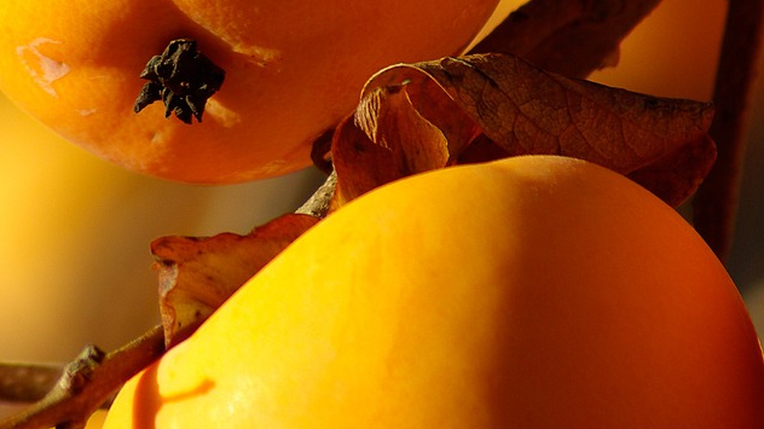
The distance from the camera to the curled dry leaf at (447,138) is 0.25 meters.
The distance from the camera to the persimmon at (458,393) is 0.22 meters.
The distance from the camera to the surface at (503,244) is 0.23 meters.
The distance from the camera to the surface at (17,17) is 0.27 meters.
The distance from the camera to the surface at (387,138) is 0.25 meters.
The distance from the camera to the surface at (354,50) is 0.27 meters.
